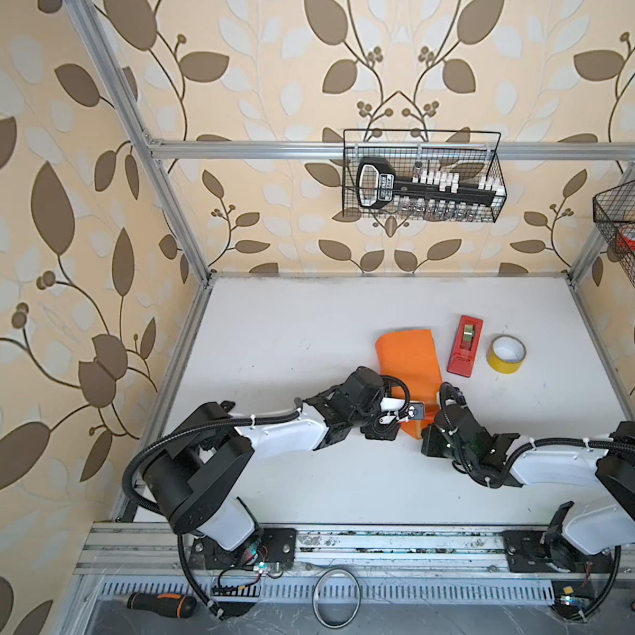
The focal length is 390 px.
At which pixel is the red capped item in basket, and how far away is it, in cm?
(628, 237), 89.1 cm
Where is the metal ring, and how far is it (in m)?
(328, 571), 0.691 m
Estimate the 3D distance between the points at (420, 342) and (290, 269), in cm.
50.8
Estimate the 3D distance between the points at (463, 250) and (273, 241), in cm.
57.5
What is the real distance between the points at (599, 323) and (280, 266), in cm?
99.1
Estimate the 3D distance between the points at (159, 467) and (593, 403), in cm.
94.7
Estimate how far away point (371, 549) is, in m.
0.767
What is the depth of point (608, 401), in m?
0.967
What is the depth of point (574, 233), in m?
1.136
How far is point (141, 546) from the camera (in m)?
0.774
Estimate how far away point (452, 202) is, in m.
0.876
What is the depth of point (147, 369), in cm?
97.8
